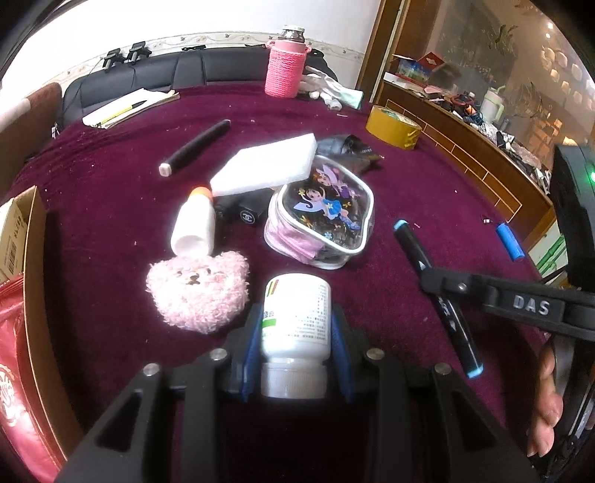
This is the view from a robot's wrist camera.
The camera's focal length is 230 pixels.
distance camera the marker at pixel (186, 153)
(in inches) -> Around 8.1 inches.
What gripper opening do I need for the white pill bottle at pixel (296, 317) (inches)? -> Around 1.2 inches.
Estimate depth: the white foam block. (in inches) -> Around 6.4 inches.
